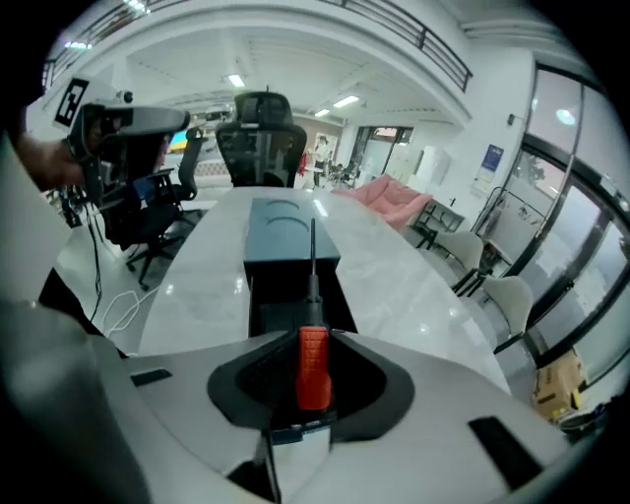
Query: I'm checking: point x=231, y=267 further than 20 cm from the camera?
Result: Yes.
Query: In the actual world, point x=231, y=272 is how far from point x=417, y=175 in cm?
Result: ~362.2 cm.
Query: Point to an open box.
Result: x=280, y=242
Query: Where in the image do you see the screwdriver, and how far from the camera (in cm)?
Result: x=311, y=305, 10.8 cm
